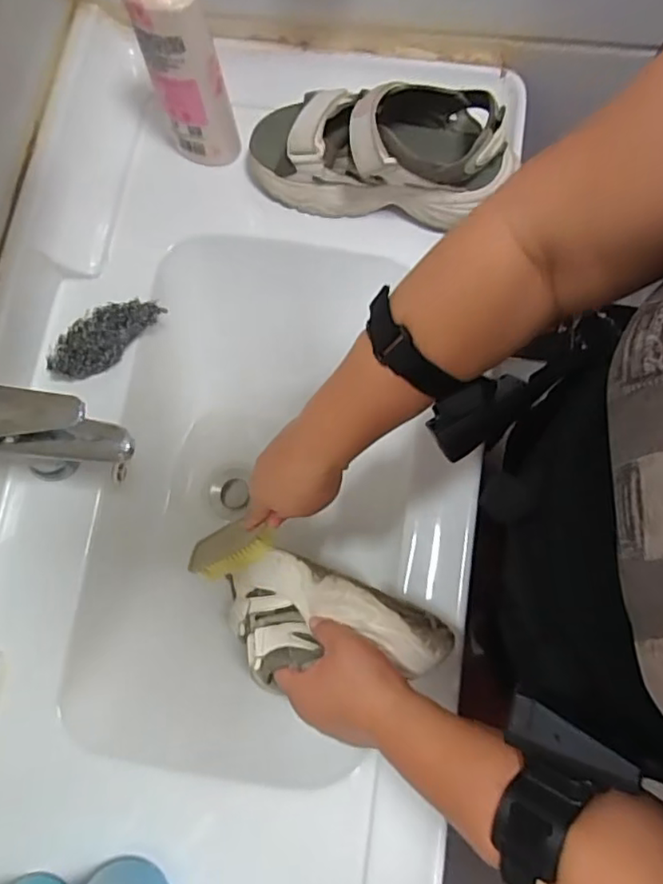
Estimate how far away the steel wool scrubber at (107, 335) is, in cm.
57.0
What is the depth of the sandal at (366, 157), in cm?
56.2
